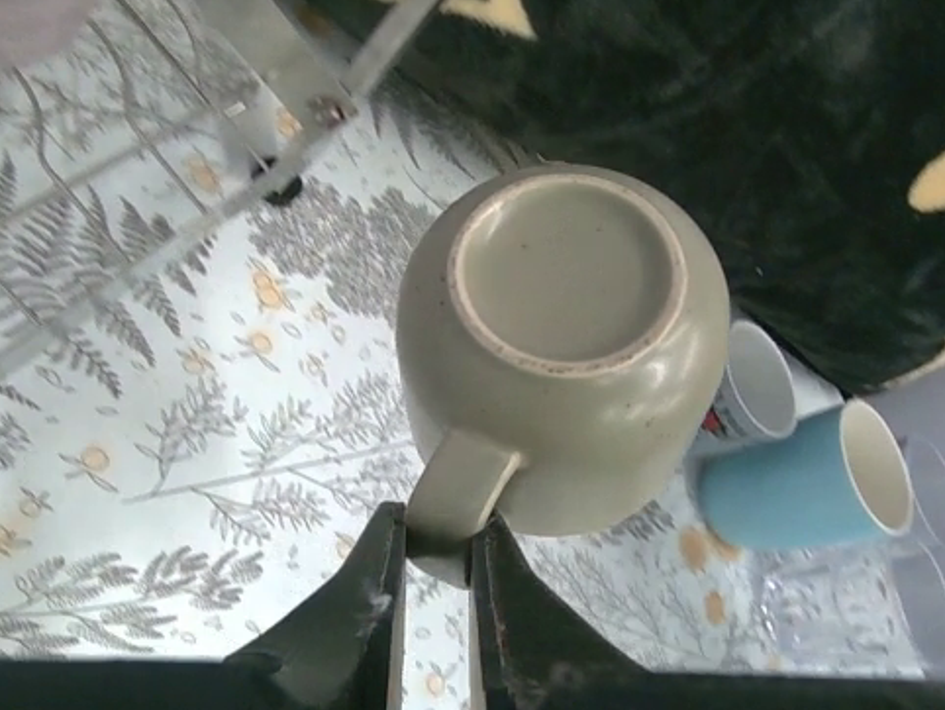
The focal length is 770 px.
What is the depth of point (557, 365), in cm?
12.2
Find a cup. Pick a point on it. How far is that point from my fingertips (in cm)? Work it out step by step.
Where the fingertips would meet: pixel (432, 526), depth ≈ 14.9 cm
Cup: pixel (828, 487), depth ≈ 42.7 cm
Forward = object depth - fingertip depth = 42.7 - 14.9 = 27.8 cm
Right of the fingertips ≈ 21.6 cm
Down from the fingertips ≈ 1.3 cm
Total distance = sqrt(forward^2 + right^2 + down^2) = sqrt(27.8^2 + 21.6^2 + 1.3^2) = 35.2 cm
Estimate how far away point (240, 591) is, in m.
0.294
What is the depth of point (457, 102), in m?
0.404
